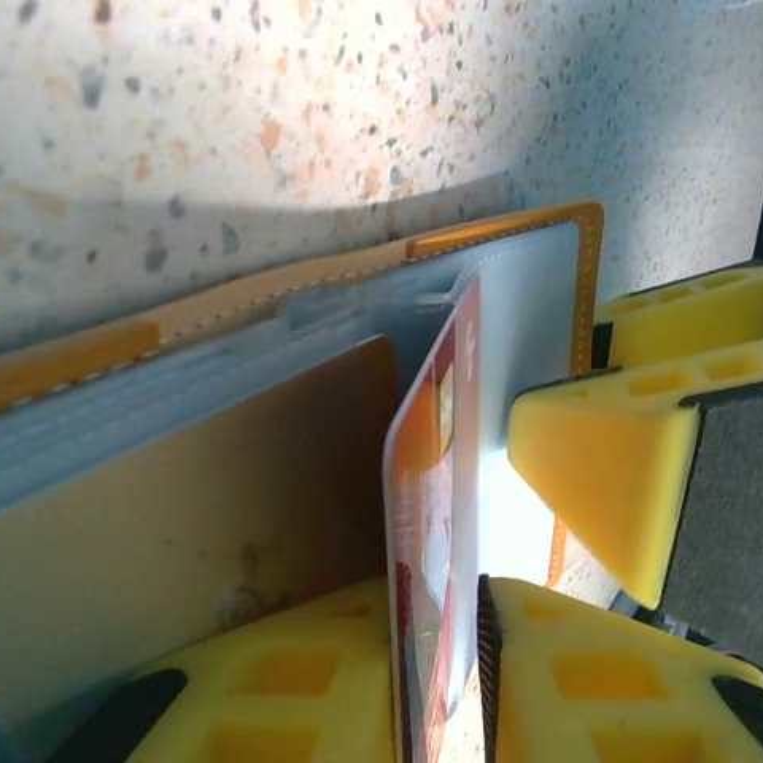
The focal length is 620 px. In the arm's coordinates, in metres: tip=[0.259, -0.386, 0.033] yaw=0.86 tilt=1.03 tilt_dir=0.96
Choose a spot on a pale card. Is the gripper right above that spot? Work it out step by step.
Pale card: pixel (436, 477)
Where the gripper would land: (447, 607)
Error right in the picture ≈ -0.005 m
Error up in the picture ≈ 0.026 m
Picture right, in the arm's axes = (cos(yaw), sin(yaw)) = (cos(0.86), sin(0.86)) = (0.652, 0.758)
Picture up, in the arm's axes = (-sin(yaw), cos(yaw)) = (-0.758, 0.652)
Move = error right × picture right + error up × picture up = -0.005 × (0.652, 0.758) + 0.026 × (-0.758, 0.652) = (-0.023, 0.013) m
New position = tip + move = (0.259, -0.386) + (-0.023, 0.013) = (0.236, -0.373) m
Distance to move = √((-0.023)² + 0.013²) = 0.026 m
Lined up (within 0.02 m)? 0.026 ≥ 0.02, so no
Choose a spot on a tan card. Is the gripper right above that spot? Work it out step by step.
Tan card: pixel (169, 525)
Where the gripper would land: (447, 607)
Error right in the picture ≈ -0.032 m
Error up in the picture ≈ 0.029 m
Picture right, in the arm's axes = (cos(yaw), sin(yaw)) = (cos(0.86), sin(0.86)) = (0.652, 0.758)
Picture up, in the arm's axes = (-sin(yaw), cos(yaw)) = (-0.758, 0.652)
Move = error right × picture right + error up × picture up = -0.032 × (0.652, 0.758) + 0.029 × (-0.758, 0.652) = (-0.043, -0.005) m
New position = tip + move = (0.259, -0.386) + (-0.043, -0.005) = (0.216, -0.391) m
Distance to move = √((-0.043)² + (-0.005)²) = 0.043 m
Lined up (within 0.02 m)? 0.043 ≥ 0.02, so no
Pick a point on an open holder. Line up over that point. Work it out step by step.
Open holder: pixel (503, 239)
Where the gripper would land: (447, 607)
Error right in the picture ≈ 0.040 m
Error up in the picture ≈ 0.049 m
Picture right, in the arm's axes = (cos(yaw), sin(yaw)) = (cos(0.86), sin(0.86)) = (0.652, 0.758)
Picture up, in the arm's axes = (-sin(yaw), cos(yaw)) = (-0.758, 0.652)
Move = error right × picture right + error up × picture up = 0.040 × (0.652, 0.758) + 0.049 × (-0.758, 0.652) = (-0.011, 0.062) m
New position = tip + move = (0.259, -0.386) + (-0.011, 0.062) = (0.248, -0.324) m
Distance to move = √((-0.011)² + 0.062²) = 0.063 m
Lined up already (within 0.02 m)? 0.063 ≥ 0.02, so no
